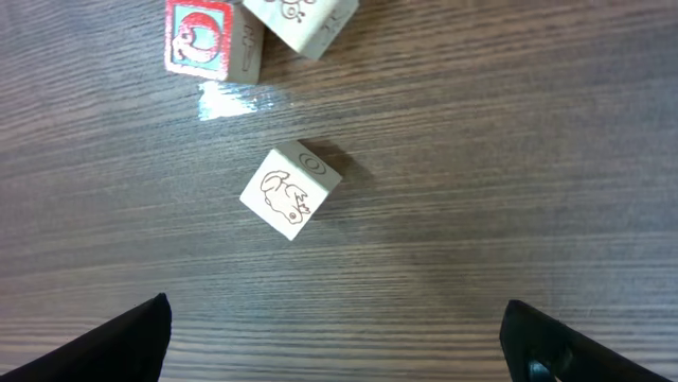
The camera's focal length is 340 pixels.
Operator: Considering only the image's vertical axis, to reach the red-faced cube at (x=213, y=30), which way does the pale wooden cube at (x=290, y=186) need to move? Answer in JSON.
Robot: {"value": "up"}
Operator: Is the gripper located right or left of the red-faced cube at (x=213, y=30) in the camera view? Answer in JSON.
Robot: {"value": "right"}
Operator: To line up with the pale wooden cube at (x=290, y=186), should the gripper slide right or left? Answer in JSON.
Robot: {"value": "left"}
